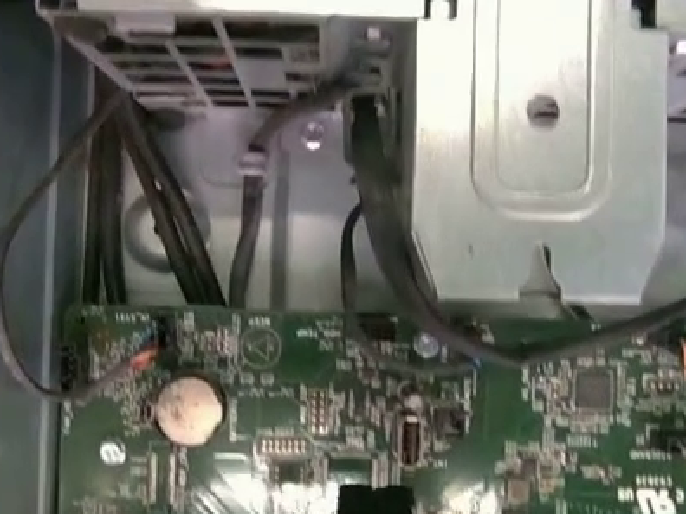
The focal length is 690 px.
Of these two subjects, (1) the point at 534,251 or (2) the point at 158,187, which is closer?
(1) the point at 534,251

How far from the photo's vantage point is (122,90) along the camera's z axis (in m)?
0.192

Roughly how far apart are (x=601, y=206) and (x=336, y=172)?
0.108m

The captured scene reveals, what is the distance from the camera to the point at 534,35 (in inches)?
5.09

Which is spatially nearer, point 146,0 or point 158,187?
point 146,0

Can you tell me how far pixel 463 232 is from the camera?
129 mm

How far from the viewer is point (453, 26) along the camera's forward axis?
0.129 metres

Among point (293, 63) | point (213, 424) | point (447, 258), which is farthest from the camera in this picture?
point (213, 424)

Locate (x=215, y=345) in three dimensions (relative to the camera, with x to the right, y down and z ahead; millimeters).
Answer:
(-39, 27, 209)

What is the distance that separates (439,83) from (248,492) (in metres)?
0.139

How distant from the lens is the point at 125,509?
0.207 m

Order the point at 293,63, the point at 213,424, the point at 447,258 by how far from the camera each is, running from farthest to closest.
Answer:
the point at 213,424 → the point at 293,63 → the point at 447,258

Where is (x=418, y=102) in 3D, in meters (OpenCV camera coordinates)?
(0.014, -0.029, 0.129)

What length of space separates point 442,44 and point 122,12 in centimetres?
6.2

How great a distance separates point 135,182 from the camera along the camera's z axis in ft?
0.733

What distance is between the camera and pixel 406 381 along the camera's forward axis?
21.1cm

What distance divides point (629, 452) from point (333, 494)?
3.62 inches

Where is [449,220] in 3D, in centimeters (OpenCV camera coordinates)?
(2.0, -0.7, 12.9)

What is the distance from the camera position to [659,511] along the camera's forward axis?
0.213 meters

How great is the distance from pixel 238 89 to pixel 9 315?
8.6cm

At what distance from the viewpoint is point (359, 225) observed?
223 mm

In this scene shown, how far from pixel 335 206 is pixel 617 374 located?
102 millimetres

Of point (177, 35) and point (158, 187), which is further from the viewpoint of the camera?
point (158, 187)
